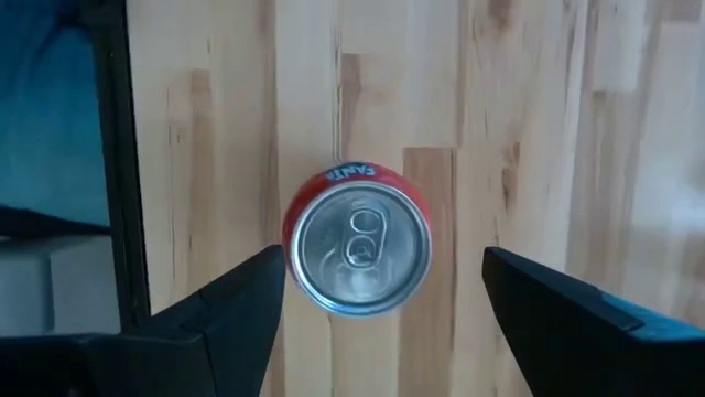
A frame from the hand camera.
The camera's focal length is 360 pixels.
The can at x=356, y=229: still ahead of the fingertips after they advance 0.04 m in the direction they face? Answer yes or no.

No

How far sideways must you move the gripper to be aligned with the can at x=356, y=229, in m?

0.012 m to the left

